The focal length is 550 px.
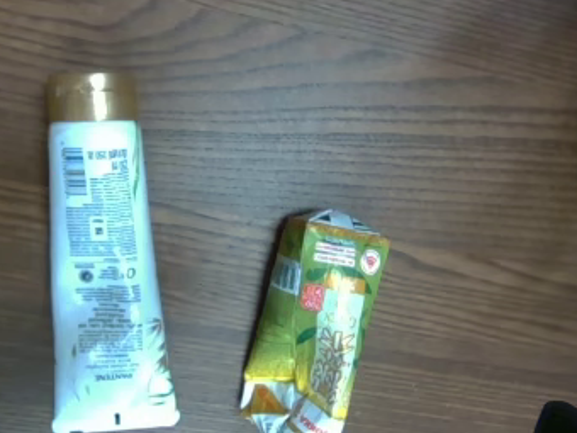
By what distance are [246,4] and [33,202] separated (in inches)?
6.95

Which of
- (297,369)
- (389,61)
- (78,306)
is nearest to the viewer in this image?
(78,306)

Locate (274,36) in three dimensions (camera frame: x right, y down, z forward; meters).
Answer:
(-0.010, -0.111, 0.345)

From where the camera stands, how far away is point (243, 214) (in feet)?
1.14

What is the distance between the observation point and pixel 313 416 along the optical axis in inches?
12.66

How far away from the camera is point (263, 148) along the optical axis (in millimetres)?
348

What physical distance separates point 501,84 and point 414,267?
13.5 centimetres

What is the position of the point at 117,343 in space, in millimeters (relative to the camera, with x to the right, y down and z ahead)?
(-98, 73, 307)

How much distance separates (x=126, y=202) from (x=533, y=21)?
29.5 cm

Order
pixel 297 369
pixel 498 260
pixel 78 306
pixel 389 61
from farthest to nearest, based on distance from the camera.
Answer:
pixel 498 260 > pixel 389 61 > pixel 297 369 > pixel 78 306

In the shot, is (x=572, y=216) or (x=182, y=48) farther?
(x=572, y=216)

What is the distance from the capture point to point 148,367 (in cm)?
31.6

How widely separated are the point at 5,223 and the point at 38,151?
4.6 cm

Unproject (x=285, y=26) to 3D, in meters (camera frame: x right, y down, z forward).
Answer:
(-0.003, -0.117, 0.347)

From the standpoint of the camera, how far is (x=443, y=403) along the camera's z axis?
38.9cm

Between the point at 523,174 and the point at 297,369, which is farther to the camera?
the point at 523,174

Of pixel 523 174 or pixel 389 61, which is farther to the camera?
pixel 523 174

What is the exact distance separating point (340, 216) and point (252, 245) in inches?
2.31

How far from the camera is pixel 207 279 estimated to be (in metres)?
0.34

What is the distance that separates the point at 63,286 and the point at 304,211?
6.06 inches

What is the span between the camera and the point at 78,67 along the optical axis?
0.32 metres

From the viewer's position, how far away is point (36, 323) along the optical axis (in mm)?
318

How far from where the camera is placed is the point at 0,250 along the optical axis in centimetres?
31.1
